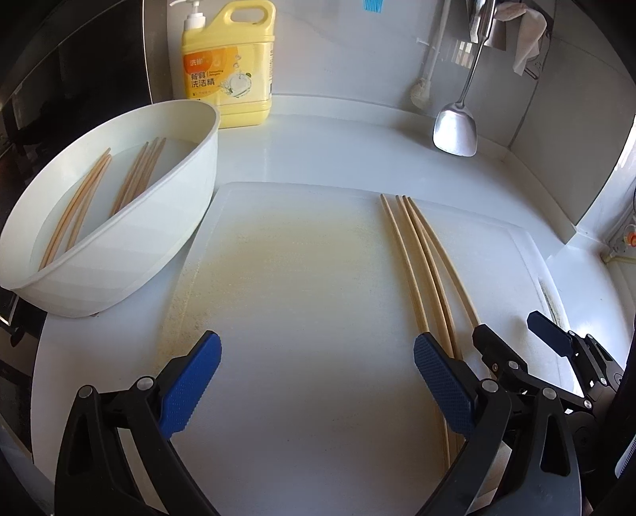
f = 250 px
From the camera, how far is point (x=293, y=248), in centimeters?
around 18.0 centimeters
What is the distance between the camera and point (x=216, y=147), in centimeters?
around 18.0 centimeters
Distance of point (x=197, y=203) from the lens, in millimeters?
around 167 millimeters
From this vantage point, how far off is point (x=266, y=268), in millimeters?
around 167 millimeters
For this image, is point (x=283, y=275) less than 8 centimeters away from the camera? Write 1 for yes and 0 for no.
0
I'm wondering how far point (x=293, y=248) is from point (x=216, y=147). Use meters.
around 0.114 meters
